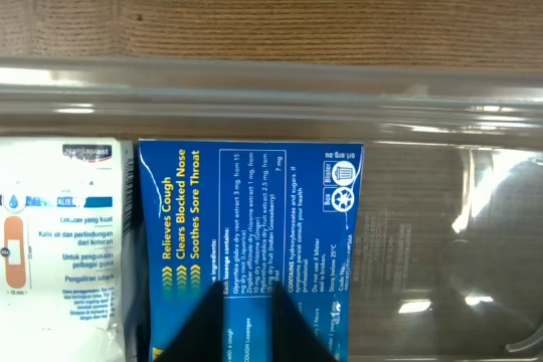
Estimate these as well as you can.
| Up or down in image to aim the jaws at the blue box at (x=250, y=202) | up |
| the blue box at (x=250, y=202) forward separation from the gripper tips along the gripper's pointing direction (cm) | 3 |
